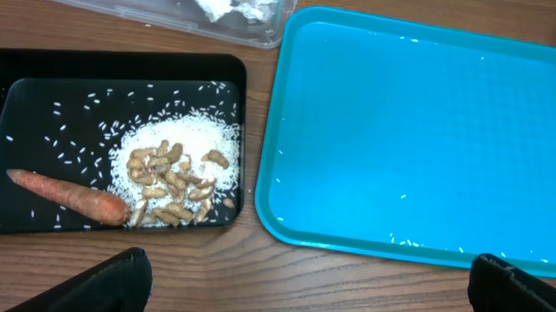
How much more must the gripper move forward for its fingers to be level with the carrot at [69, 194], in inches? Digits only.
7.4
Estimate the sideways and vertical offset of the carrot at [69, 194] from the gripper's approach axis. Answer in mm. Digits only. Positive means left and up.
225, -102
